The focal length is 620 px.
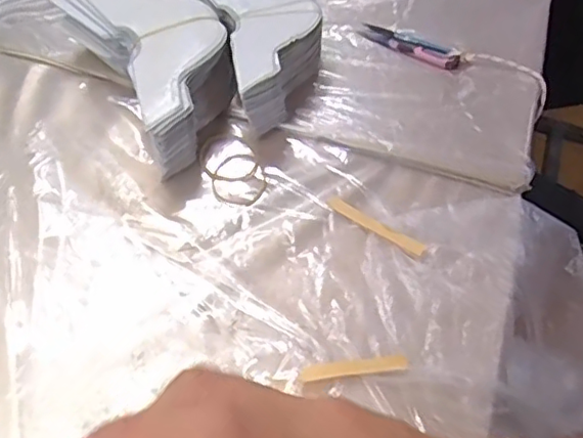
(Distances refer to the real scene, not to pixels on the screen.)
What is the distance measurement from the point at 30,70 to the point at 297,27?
0.242m

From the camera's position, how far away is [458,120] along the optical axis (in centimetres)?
53.1

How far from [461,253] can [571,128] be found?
101.9 cm

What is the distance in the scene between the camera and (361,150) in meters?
0.515

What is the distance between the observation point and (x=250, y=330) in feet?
1.404

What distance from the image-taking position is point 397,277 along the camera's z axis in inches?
17.68

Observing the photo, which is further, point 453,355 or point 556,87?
point 556,87

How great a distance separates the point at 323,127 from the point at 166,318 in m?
0.211

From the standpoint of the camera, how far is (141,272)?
0.447 m

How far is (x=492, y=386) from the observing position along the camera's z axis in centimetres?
41.1

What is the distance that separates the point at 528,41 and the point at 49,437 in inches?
20.35

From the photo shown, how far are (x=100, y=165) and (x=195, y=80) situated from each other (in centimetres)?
10.2

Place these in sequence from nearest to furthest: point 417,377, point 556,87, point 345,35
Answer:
1. point 417,377
2. point 345,35
3. point 556,87

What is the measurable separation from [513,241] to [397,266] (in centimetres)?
9.6

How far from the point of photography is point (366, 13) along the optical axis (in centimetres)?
61.1

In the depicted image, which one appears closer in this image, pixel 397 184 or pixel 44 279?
pixel 44 279

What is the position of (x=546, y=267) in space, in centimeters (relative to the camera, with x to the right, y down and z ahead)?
(22.1, 4.2, 53.2)

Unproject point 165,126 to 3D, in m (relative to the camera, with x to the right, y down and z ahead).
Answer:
(-0.093, -0.068, 0.451)

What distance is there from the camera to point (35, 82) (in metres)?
0.541

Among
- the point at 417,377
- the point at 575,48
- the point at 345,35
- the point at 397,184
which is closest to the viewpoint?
the point at 417,377

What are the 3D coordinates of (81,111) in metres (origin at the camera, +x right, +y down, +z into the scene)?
(-0.179, -0.092, 0.523)

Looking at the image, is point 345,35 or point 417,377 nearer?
point 417,377

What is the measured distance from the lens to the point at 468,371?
414 millimetres
